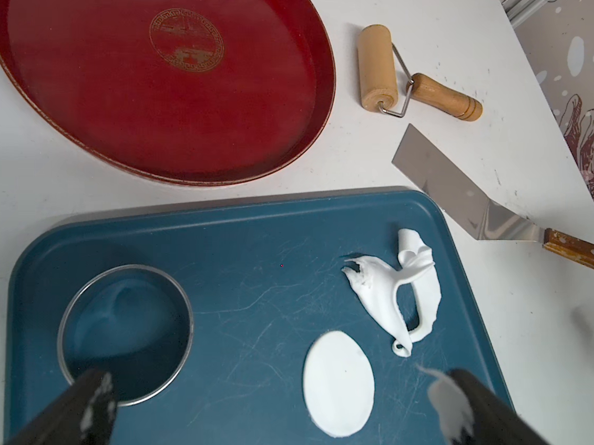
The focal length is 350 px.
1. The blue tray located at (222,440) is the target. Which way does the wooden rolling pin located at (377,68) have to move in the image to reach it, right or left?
left
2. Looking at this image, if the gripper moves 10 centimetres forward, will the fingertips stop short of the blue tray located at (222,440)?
no
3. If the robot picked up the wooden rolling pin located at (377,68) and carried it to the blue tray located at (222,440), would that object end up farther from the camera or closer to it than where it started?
closer
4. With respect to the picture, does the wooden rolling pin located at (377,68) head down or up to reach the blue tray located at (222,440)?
down
